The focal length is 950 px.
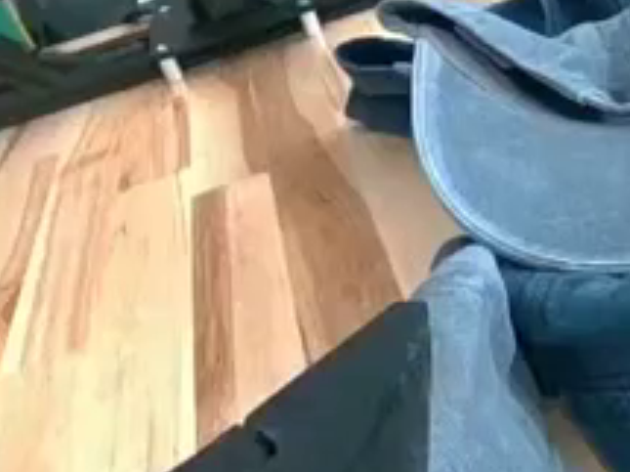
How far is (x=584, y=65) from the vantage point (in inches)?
15.08

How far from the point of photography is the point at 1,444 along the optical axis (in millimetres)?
407

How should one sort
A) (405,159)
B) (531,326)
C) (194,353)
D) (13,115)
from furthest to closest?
(13,115) → (405,159) → (194,353) → (531,326)

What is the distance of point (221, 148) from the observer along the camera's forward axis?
1.940 feet

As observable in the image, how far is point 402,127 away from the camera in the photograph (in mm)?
519

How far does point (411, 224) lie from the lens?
1.456 feet

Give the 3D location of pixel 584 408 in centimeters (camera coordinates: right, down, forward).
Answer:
(8.6, 5.5, 29.5)

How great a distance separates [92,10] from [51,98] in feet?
1.005

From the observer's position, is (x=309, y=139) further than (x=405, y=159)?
Yes

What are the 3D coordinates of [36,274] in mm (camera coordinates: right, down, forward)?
(-140, 19, 529)

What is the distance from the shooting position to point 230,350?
410 millimetres

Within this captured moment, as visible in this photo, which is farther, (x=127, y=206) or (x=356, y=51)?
(x=127, y=206)

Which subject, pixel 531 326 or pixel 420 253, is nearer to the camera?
pixel 531 326

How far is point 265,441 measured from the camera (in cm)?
7.4

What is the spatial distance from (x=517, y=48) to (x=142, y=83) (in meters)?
0.432

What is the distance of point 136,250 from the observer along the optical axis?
1.687ft

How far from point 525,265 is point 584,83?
10.0 cm

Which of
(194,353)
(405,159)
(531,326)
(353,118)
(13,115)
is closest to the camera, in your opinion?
(531,326)

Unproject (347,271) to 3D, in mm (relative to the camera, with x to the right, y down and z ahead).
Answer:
(16, 15, 429)

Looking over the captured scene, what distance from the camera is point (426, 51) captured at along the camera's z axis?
0.371 m

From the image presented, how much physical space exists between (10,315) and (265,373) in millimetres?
170

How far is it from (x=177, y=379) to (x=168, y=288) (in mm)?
74

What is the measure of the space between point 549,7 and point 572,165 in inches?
8.67
